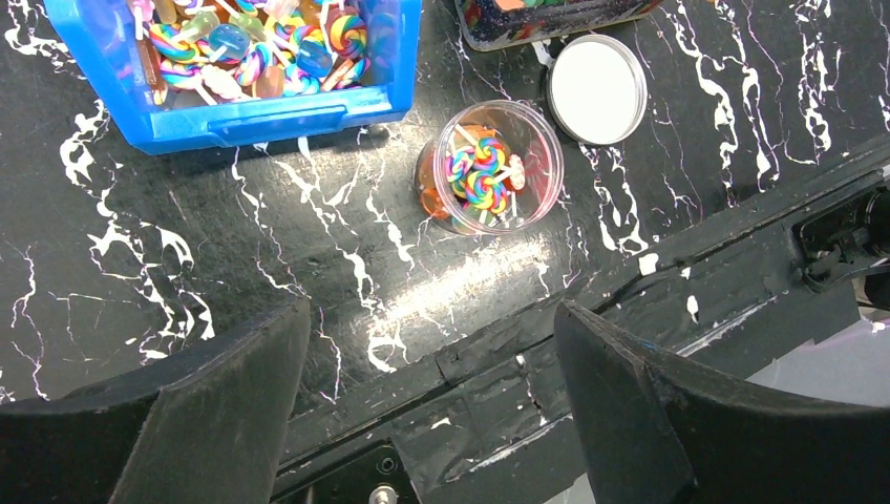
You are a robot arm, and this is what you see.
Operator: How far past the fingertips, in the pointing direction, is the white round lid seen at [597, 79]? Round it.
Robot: 26 cm.
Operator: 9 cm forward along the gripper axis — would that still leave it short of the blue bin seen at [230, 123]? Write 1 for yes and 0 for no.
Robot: 1
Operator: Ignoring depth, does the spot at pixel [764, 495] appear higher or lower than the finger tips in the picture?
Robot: Lower.
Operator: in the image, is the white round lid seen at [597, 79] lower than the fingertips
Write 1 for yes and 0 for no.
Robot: 0.
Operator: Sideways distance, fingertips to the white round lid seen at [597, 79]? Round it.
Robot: Right: 13 cm.
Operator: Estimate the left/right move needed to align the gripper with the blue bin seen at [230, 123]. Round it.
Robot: Left: 11 cm.
